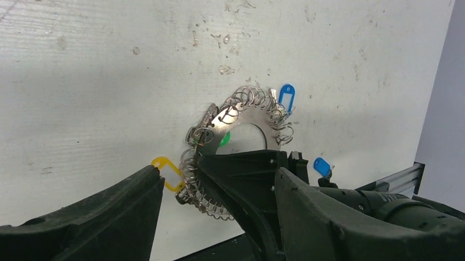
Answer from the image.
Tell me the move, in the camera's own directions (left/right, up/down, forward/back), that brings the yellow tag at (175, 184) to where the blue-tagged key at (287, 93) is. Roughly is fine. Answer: right by 14 cm; up by 11 cm; forward by 6 cm
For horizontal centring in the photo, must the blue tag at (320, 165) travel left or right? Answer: left
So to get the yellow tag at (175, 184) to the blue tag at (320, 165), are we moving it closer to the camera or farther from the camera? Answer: farther
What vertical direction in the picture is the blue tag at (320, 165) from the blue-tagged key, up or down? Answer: down
